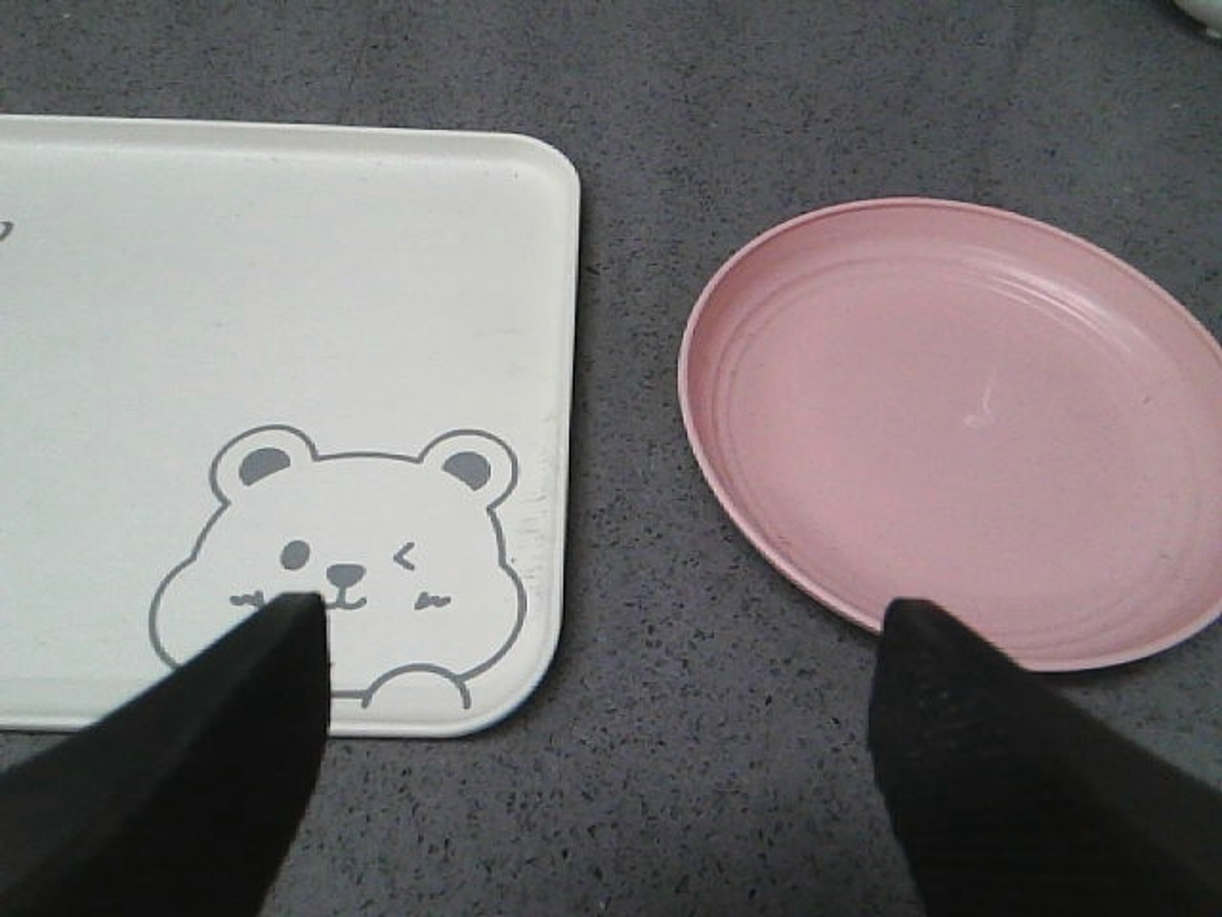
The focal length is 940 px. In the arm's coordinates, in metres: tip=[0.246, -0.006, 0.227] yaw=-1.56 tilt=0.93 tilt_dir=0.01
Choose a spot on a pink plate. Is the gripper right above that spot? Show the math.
Pink plate: pixel (957, 419)
Where the gripper would land: (588, 863)
Offset right in the picture ≈ 0.132 m
Offset up in the picture ≈ 0.151 m
Picture right, in the arm's axes = (cos(yaw), sin(yaw)) = (cos(-1.56), sin(-1.56)) = (0.011, -1.000)
Picture up, in the arm's axes = (-sin(yaw), cos(yaw)) = (1.000, 0.011)
Move = offset right × picture right + offset up × picture up = 0.132 × (0.011, -1.000) + 0.151 × (1.000, 0.011) = (0.152, -0.130) m
Goal = tip + move = (0.246, -0.006) + (0.152, -0.130) = (0.398, -0.136) m
Length of the move = √(0.152² + (-0.130)²) = 0.200 m
Lined up (within 0.02 m)? 0.200 ≥ 0.02, so no
